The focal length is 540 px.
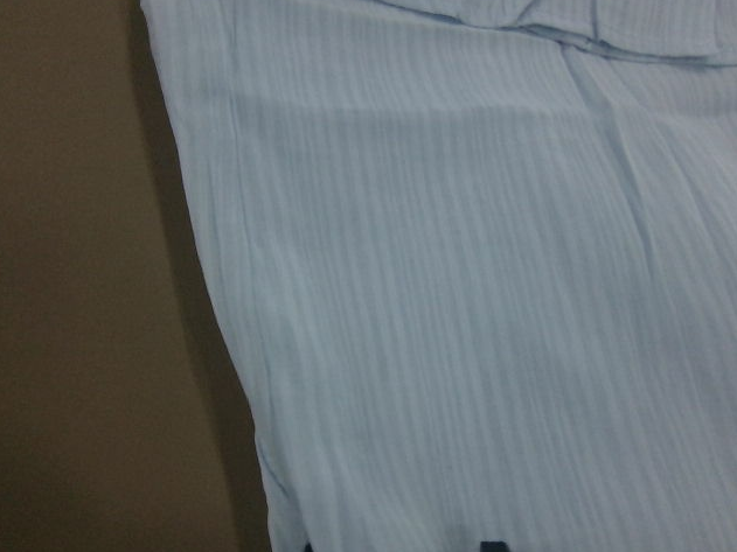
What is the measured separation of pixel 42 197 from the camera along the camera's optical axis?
175mm

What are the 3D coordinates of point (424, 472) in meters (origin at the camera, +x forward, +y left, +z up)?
(0.167, -0.017, -0.061)

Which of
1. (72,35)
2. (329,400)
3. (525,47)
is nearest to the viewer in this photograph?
(329,400)

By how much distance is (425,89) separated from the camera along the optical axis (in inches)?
8.27

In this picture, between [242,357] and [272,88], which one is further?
[272,88]

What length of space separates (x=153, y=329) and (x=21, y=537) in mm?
65

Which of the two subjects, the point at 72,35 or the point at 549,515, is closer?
the point at 549,515

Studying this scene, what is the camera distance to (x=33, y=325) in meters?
0.163

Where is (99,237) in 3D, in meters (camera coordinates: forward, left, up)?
(0.174, 0.086, 0.012)

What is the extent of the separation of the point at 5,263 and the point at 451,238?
0.144m

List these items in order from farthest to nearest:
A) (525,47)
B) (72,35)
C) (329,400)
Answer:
1. (525,47)
2. (72,35)
3. (329,400)

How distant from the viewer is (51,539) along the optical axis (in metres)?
0.146

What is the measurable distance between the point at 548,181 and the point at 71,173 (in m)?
0.168

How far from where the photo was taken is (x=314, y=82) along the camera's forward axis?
0.665 ft

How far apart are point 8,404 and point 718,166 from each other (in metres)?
0.266

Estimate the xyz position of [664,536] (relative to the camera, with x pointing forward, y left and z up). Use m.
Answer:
(0.172, -0.094, -0.083)

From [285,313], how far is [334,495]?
57mm

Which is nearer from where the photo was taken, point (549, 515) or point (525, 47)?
point (549, 515)

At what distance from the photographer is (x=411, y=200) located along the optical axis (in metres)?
0.195

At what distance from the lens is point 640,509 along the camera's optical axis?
0.174 m

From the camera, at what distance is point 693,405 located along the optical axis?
0.617 ft

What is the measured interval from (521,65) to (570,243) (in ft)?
0.252

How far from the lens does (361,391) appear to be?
0.561 feet
